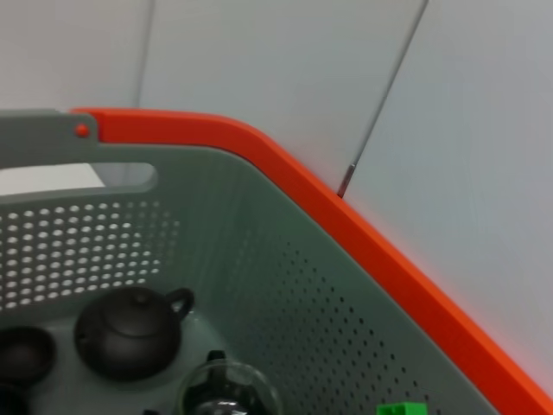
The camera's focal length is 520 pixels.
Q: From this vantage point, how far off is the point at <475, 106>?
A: 295 millimetres.
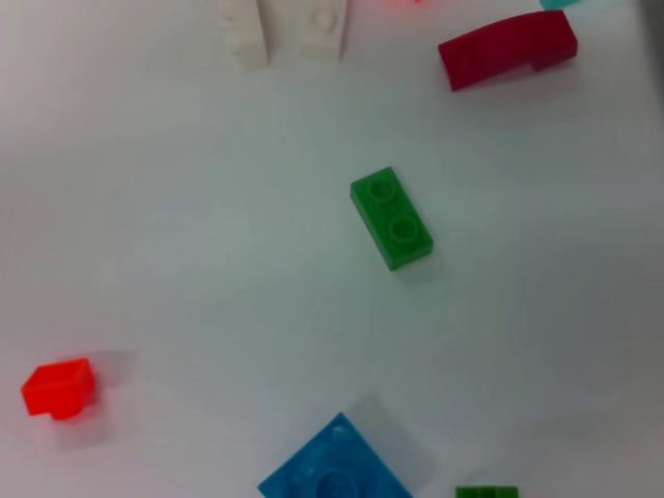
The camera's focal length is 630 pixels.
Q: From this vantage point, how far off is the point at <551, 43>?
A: 222 millimetres.
